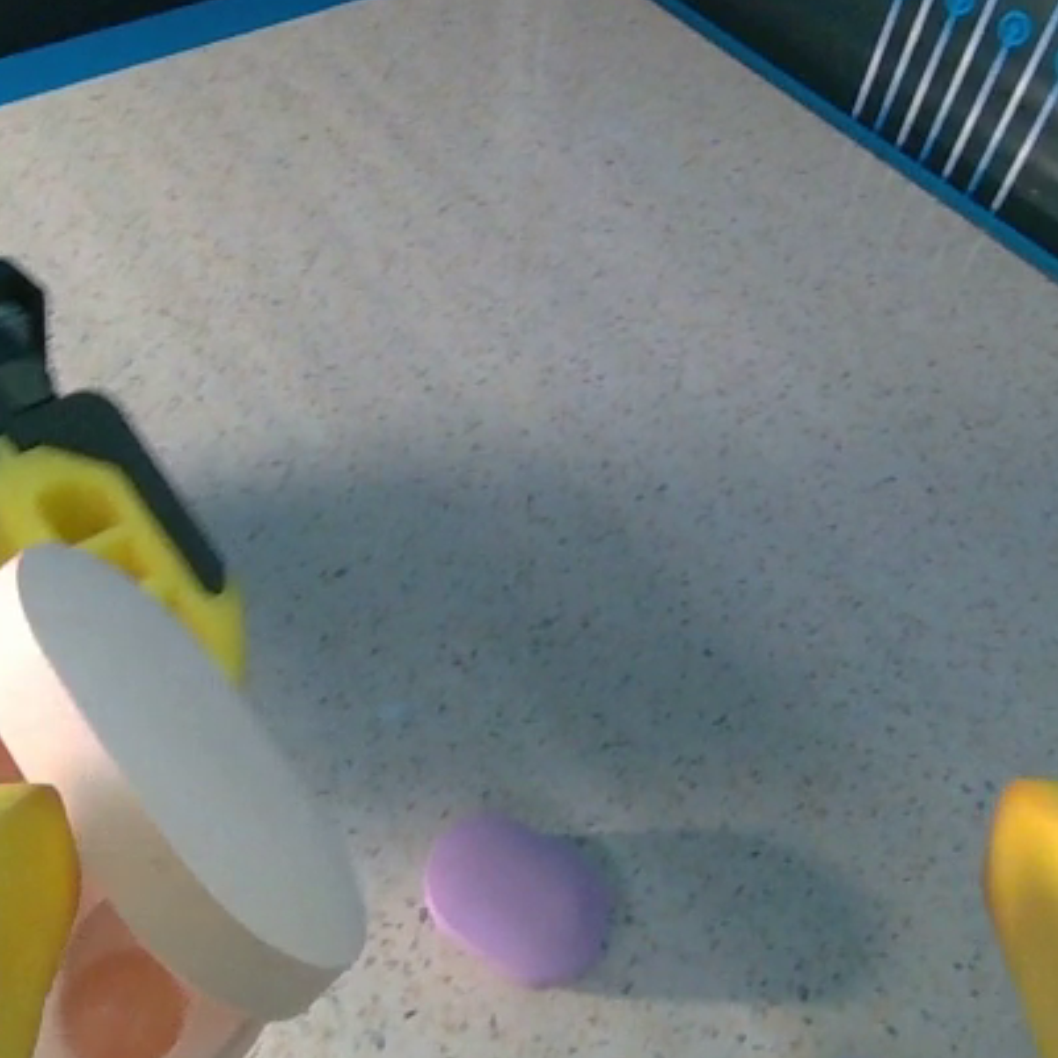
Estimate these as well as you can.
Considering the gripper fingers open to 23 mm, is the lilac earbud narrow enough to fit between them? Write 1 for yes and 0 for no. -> 0
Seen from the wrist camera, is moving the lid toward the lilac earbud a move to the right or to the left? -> Right
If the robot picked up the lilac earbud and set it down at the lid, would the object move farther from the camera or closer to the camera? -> Closer
